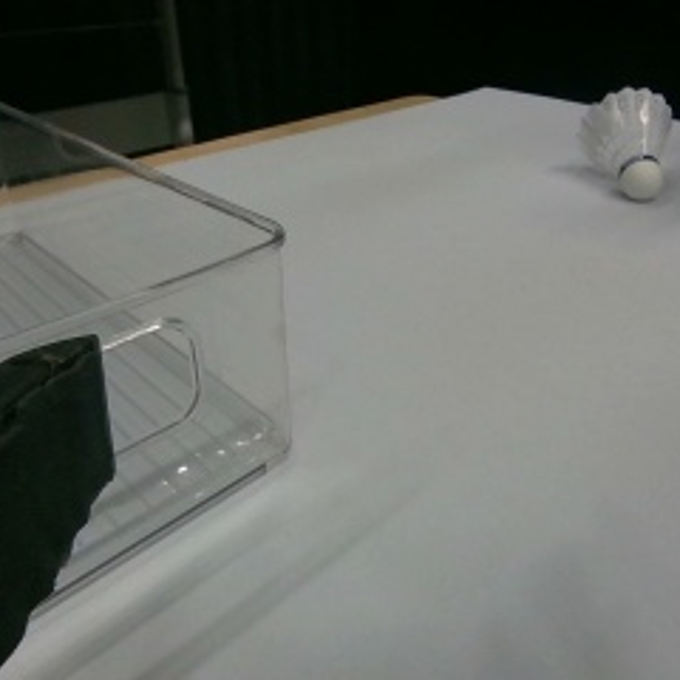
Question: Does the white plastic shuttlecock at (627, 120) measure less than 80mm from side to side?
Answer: yes

